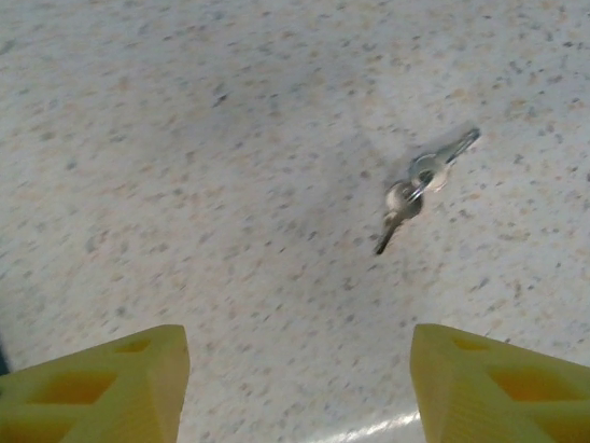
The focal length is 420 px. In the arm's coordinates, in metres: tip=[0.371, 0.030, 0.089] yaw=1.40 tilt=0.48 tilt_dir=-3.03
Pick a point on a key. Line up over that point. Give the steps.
Key: pixel (417, 190)
Spot straight below the gripper: (325, 274)
Offset right in the image ≈ 0.036 m
Offset up in the image ≈ 0.034 m
Image right, in the arm's axes = (cos(yaw), sin(yaw)) = (cos(1.40), sin(1.40)) = (0.170, 0.985)
Image up, in the arm's axes = (-sin(yaw), cos(yaw)) = (-0.985, 0.170)
Move = offset right × image right + offset up × image up = 0.036 × (0.170, 0.985) + 0.034 × (-0.985, 0.170) = (-0.027, 0.041) m
New position = tip + move = (0.371, 0.030) + (-0.027, 0.041) = (0.344, 0.071) m
Length of the move = √((-0.027)² + 0.041²) = 0.049 m
Lined up already (within 0.02 m)? 0.049 ≥ 0.02, so no
